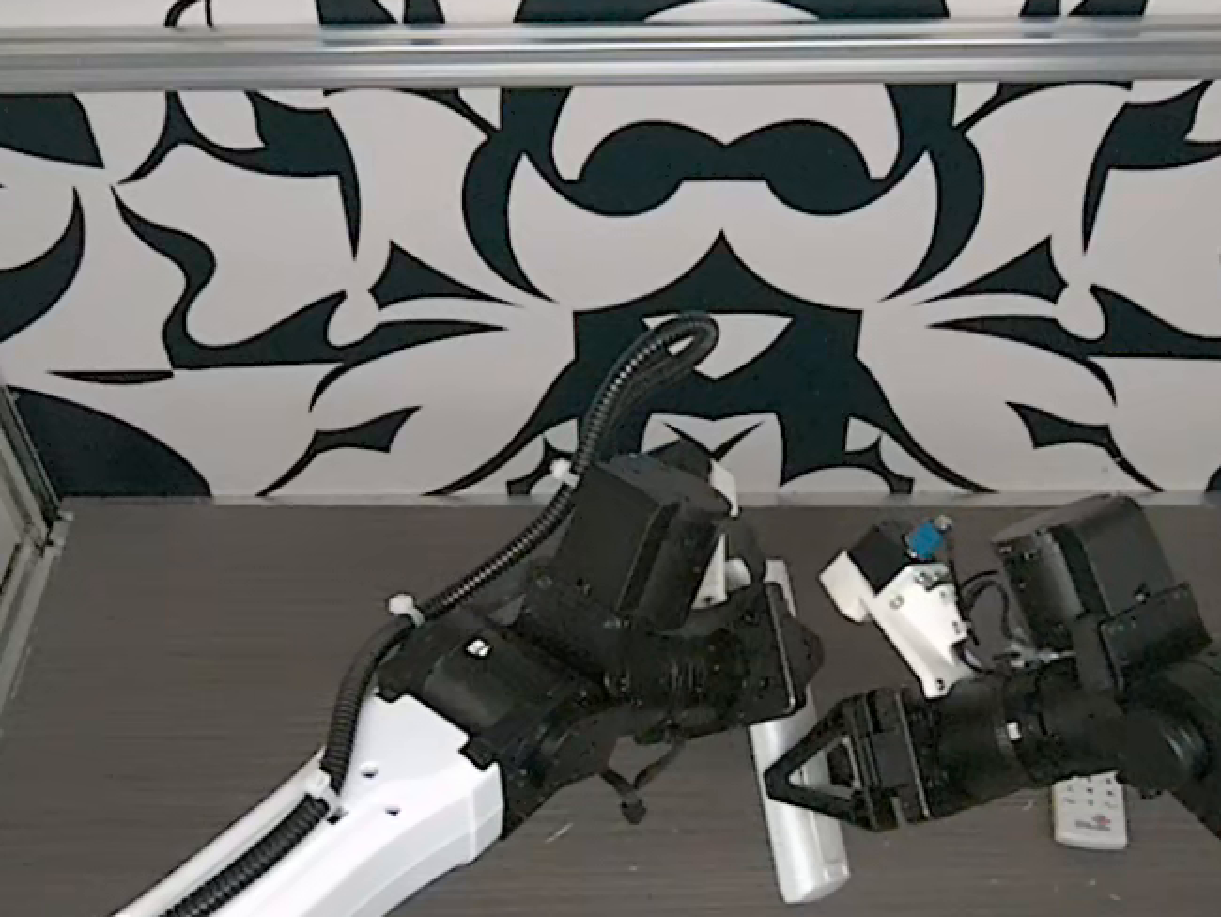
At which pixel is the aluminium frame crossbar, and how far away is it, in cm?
(938, 53), 93.5 cm
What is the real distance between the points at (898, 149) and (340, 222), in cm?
41.8
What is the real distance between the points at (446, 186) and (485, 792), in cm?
65.4
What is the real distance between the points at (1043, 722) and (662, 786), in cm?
18.1
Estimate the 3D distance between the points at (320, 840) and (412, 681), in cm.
8.1
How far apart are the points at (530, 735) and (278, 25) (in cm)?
63.8
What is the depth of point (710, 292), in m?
1.118
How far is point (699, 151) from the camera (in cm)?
102.8
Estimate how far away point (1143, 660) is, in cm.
60.1
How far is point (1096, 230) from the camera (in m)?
1.084
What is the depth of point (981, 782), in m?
0.671
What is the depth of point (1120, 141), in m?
1.024
